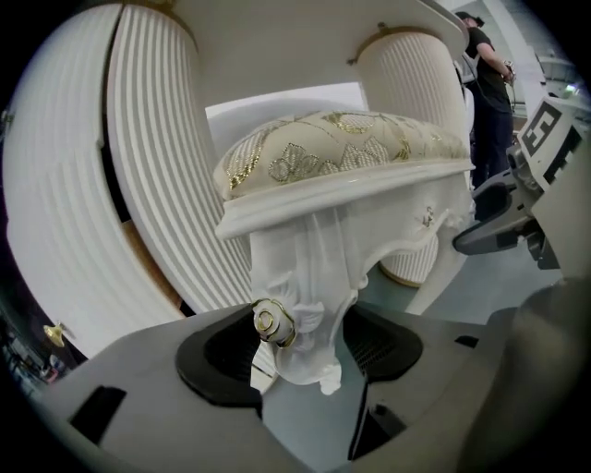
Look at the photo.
Q: Give me the range from the camera to the surface at (219, 134). Round it. Say it as you would aloud.
A: forty centimetres
Q: If I drew a straight line from the surface at (309, 111) to the surface at (239, 138), how long would it be? Round it. Say it as you would aloud.
A: twenty-nine centimetres
Q: Along the viewing direction, how far away is the surface at (239, 138)? Round it. Say it as you would aloud.
A: forty-three centimetres
Q: Say the depth of the surface at (309, 111). Round it. Say it as you would aloud.
A: forty-four centimetres
